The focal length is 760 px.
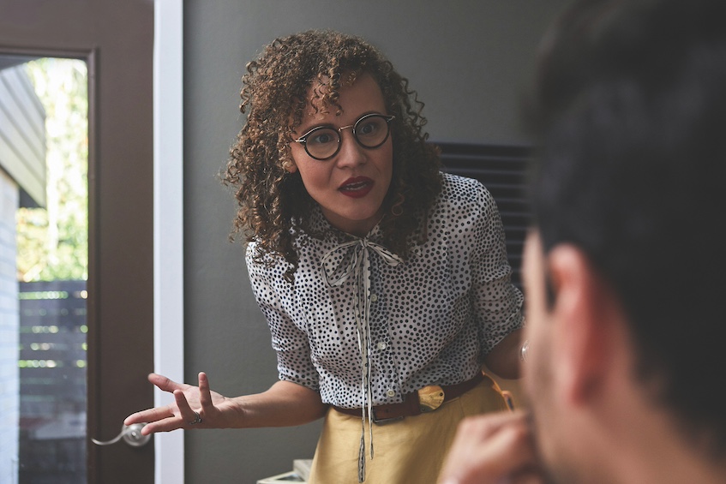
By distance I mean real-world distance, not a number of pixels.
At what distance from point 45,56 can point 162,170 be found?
0.46 m

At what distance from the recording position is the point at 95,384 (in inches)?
83.4

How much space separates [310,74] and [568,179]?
1057 mm

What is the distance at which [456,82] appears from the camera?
234 centimetres

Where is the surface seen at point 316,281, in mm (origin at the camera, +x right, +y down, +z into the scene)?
(-92, 79, 1512)

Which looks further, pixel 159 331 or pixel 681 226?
pixel 159 331

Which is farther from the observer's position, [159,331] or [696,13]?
[159,331]

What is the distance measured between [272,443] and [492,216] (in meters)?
1.05

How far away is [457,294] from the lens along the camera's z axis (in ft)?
4.83

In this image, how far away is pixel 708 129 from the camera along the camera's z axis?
1.25 ft

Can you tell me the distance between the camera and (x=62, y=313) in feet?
7.04

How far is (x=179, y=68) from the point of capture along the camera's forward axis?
7.07 feet

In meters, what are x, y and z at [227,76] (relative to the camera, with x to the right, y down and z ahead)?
(-0.39, -0.48, 2.19)

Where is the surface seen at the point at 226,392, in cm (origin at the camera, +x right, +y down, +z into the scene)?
(-38, 43, 214)

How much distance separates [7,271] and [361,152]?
4.10ft

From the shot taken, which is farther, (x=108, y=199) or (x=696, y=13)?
(x=108, y=199)

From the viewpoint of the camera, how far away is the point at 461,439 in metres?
0.58

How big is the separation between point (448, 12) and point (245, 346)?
119cm

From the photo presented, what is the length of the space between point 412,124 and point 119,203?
3.22ft

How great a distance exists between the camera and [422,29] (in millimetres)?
2328

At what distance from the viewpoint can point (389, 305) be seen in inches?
58.6
